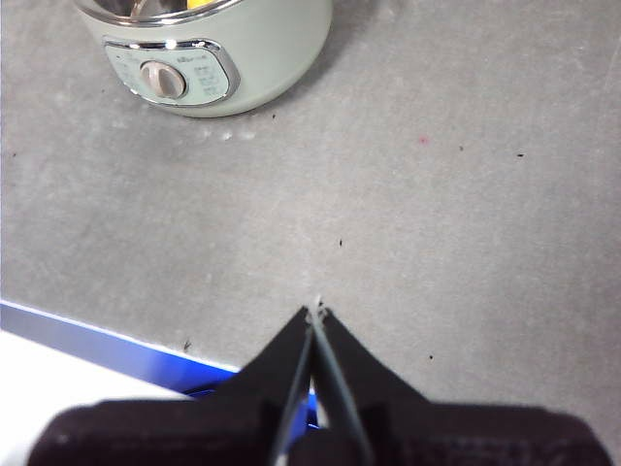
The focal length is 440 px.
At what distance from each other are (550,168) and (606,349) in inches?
6.29

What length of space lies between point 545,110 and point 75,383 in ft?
1.623

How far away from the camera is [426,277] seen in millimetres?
373

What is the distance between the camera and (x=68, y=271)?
0.425m

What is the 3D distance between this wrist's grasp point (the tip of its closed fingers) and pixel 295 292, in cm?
26.4

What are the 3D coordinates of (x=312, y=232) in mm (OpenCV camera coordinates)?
(-5, 1, 406)

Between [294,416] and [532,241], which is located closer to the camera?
[294,416]

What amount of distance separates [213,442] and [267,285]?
34.1 cm

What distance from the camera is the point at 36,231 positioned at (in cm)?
44.8

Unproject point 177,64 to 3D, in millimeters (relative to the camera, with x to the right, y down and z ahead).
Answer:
(-120, -142, 375)

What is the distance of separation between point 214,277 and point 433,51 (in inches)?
12.83

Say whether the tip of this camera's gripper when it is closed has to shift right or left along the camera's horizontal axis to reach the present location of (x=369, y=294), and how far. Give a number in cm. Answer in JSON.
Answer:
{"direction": "right", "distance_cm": 4.3}

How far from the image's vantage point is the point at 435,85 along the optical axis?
0.450 metres

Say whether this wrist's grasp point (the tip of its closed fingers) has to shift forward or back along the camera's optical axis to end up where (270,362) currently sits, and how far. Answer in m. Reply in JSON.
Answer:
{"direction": "back", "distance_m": 0.030}

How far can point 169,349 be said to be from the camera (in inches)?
15.00

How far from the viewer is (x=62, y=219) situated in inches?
17.69

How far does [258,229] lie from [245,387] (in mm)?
336

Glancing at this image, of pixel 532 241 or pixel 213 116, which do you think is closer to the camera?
pixel 532 241

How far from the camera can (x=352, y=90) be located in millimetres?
463

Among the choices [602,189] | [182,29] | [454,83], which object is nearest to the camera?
[182,29]

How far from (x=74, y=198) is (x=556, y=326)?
46.7cm

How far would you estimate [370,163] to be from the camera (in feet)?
1.397

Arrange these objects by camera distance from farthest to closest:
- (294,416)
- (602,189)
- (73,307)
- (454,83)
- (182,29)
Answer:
(454,83), (73,307), (602,189), (182,29), (294,416)

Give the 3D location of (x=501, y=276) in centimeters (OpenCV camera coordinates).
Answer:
(15.2, 3.7, 36.4)

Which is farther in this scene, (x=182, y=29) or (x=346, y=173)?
(x=346, y=173)

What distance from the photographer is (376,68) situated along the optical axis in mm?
470

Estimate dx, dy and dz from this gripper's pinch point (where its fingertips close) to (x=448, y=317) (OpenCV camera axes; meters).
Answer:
(0.105, 0.041, 0.234)
